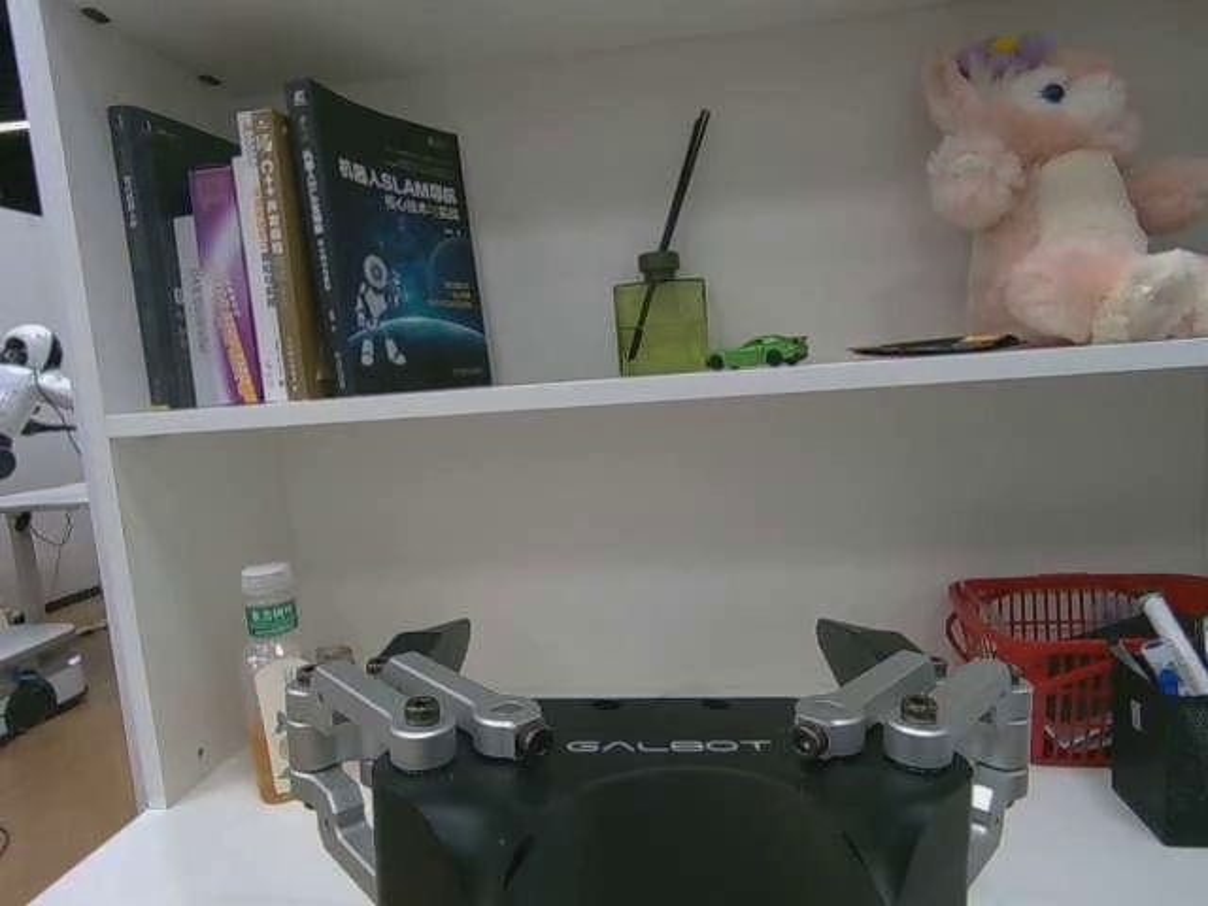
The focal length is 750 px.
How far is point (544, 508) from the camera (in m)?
0.803
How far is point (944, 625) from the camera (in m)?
0.761
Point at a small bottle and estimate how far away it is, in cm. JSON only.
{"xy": [672, 331], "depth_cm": 72.1}
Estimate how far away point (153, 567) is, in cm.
63.9
